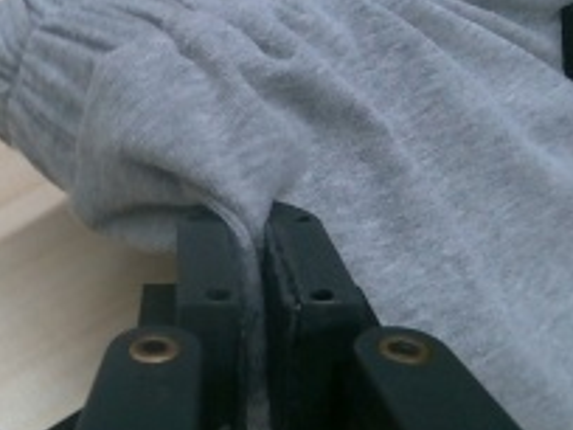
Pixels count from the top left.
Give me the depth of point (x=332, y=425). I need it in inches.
About 3 inches
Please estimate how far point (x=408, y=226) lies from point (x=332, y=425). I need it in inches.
About 2 inches
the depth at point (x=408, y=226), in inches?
About 4 inches
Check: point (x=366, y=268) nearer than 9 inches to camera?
Yes
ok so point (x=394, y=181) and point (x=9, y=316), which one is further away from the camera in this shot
Point (x=9, y=316)
